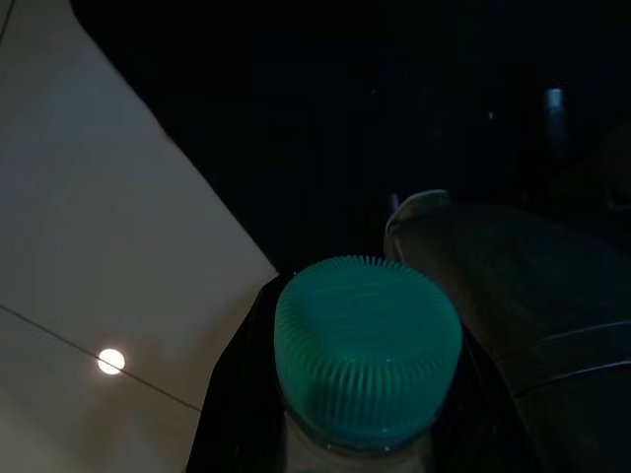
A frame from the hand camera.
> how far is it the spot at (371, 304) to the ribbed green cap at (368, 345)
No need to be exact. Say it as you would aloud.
Eight millimetres.
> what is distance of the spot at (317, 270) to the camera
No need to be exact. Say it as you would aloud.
Seventy-six millimetres.
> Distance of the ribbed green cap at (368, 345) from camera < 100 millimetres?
Yes.
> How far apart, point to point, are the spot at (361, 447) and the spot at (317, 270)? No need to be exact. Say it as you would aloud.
Thirty-one millimetres.
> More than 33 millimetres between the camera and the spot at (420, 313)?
Yes.
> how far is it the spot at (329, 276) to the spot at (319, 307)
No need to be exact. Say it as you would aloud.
Nine millimetres.
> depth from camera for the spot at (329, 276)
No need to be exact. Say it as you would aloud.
Seventy-five millimetres.
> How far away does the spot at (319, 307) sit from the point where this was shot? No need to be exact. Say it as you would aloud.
Sixty-eight millimetres.
